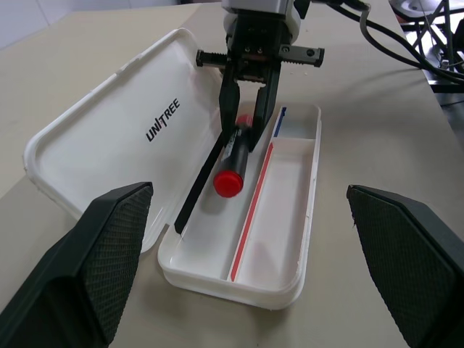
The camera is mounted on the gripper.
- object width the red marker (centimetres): 1.9
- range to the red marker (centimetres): 20.8
